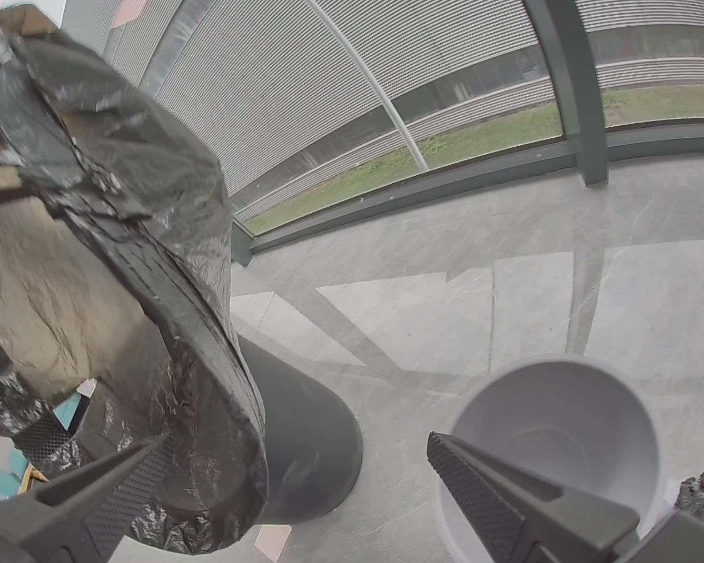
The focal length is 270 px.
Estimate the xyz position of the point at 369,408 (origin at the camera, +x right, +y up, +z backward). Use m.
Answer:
(0.046, -0.279, -0.572)

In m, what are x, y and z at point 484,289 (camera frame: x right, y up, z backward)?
(0.301, -0.014, -0.607)

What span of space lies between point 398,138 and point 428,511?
935 millimetres

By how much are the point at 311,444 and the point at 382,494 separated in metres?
0.184

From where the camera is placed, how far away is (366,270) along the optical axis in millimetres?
856

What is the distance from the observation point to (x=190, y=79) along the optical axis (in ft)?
2.289

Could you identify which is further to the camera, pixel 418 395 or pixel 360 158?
pixel 360 158

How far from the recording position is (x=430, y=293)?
677mm

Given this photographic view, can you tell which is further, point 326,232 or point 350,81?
point 326,232

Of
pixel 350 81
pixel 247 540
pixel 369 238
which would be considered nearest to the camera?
pixel 247 540

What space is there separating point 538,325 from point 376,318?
0.382m

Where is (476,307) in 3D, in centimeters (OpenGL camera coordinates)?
(27.8, -5.3, -59.2)

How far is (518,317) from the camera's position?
52.5 cm

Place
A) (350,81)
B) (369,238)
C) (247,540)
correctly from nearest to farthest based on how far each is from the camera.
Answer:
(247,540) < (350,81) < (369,238)

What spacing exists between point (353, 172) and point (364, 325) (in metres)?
0.555

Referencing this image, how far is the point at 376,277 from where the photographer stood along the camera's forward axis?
81.8cm

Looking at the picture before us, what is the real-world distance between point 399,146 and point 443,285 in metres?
0.468

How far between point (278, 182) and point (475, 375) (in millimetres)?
967

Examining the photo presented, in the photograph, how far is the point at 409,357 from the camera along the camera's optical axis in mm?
604

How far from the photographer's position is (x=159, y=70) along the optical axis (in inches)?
25.80

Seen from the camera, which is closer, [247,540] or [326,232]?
[247,540]

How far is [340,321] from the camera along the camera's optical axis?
0.785 m

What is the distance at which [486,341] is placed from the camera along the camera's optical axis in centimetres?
53.4
